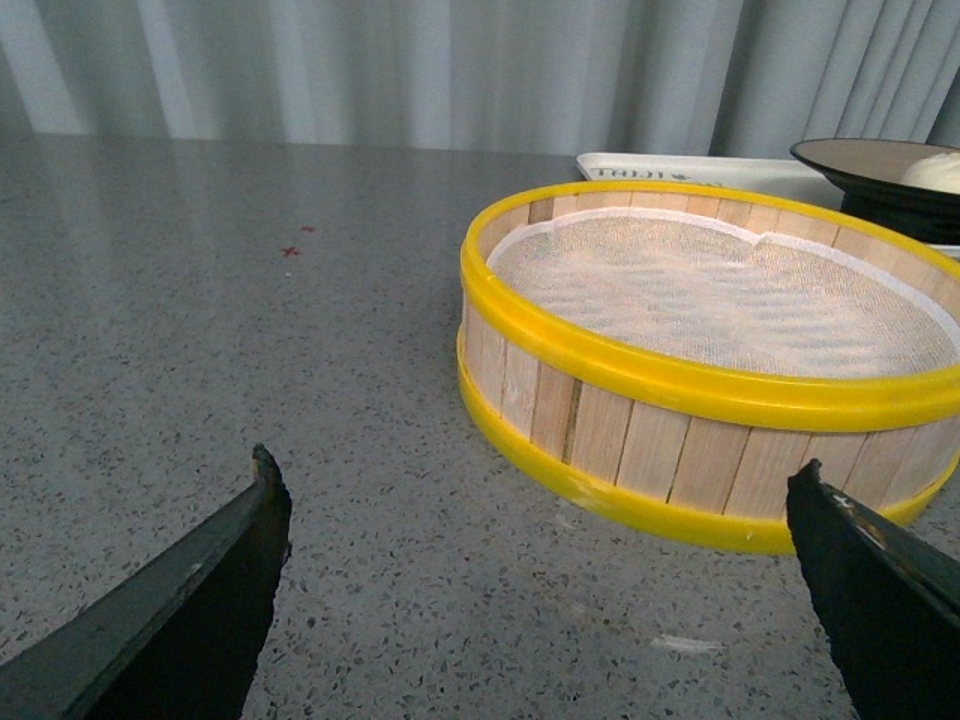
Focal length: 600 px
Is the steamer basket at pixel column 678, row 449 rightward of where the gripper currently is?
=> Yes
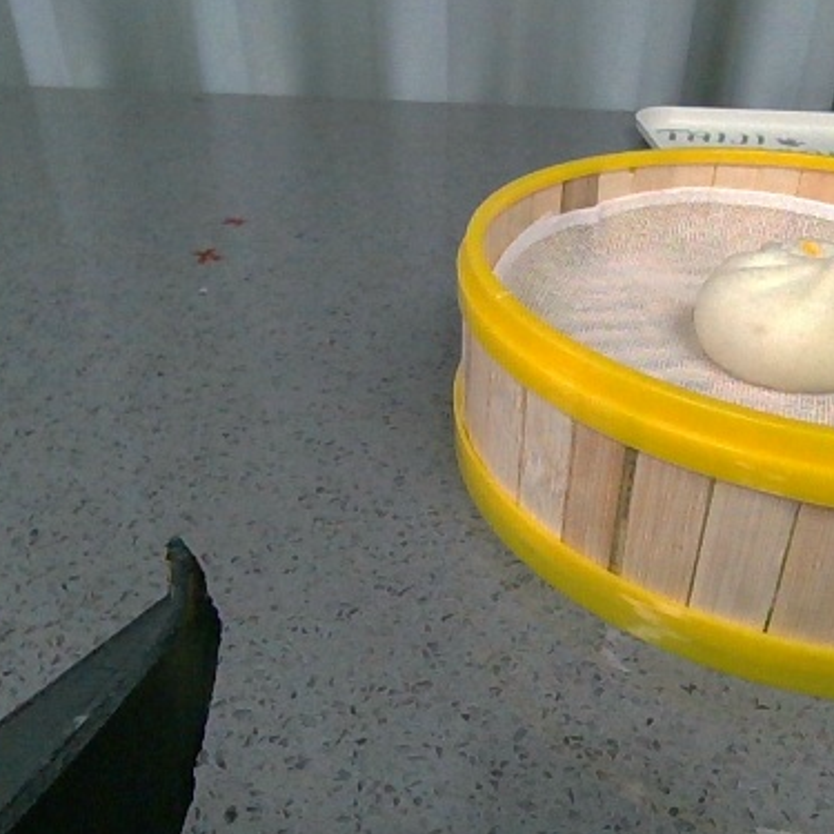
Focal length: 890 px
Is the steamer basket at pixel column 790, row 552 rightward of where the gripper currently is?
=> Yes
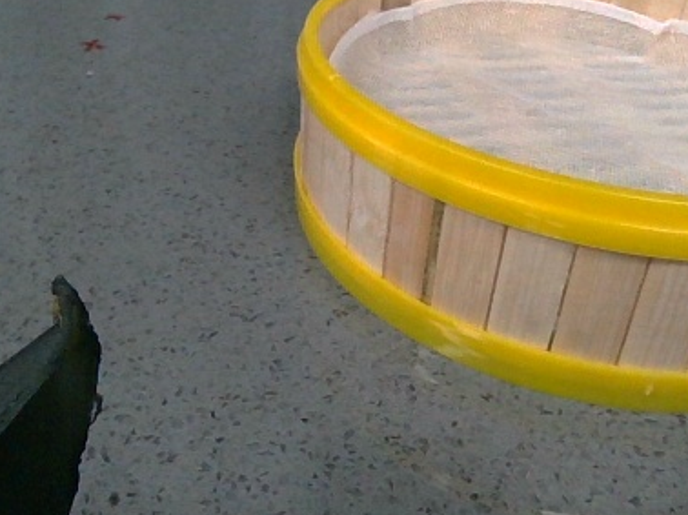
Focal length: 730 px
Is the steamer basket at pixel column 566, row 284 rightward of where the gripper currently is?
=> Yes
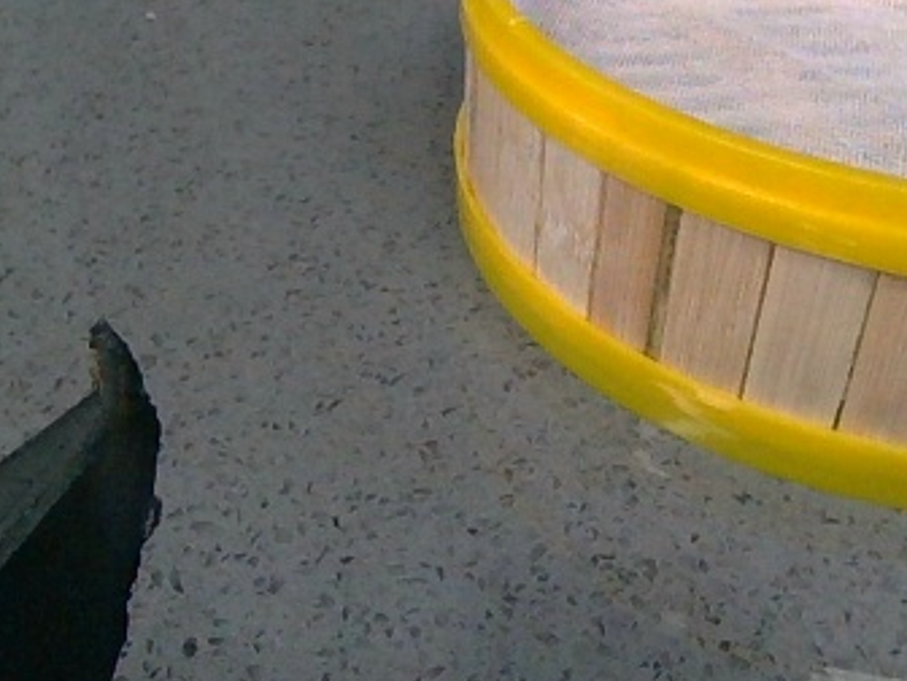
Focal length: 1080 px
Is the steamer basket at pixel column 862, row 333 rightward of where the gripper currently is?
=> Yes
